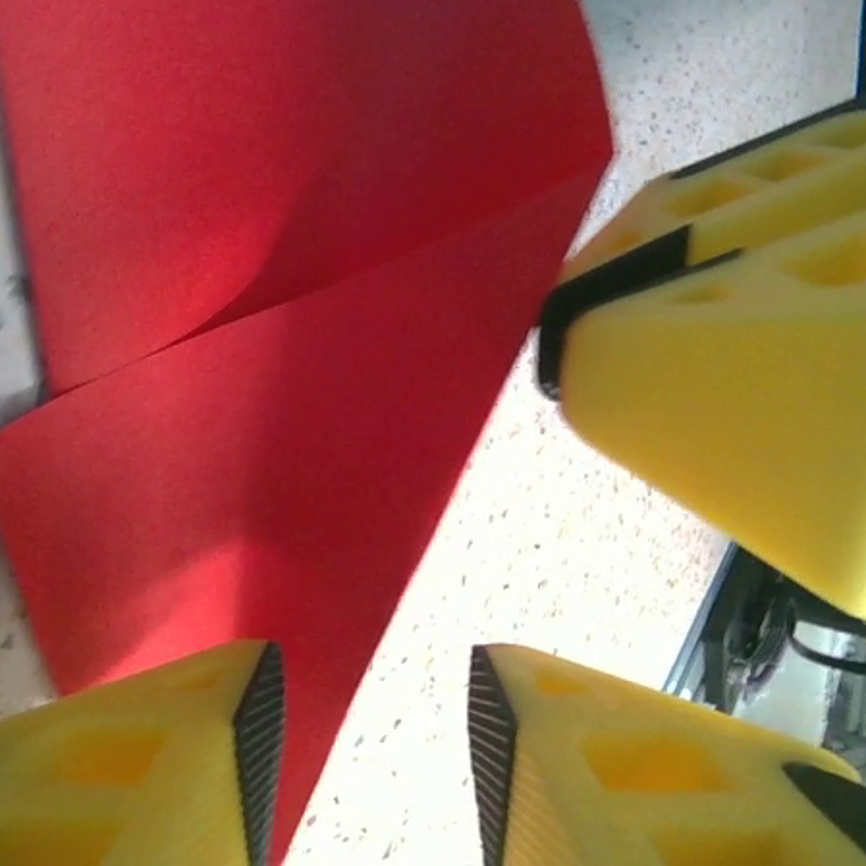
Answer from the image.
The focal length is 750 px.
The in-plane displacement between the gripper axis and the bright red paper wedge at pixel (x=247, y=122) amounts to 0.019 meters to the left and 0.060 meters up.
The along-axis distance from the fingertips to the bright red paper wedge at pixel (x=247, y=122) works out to 0.043 meters.
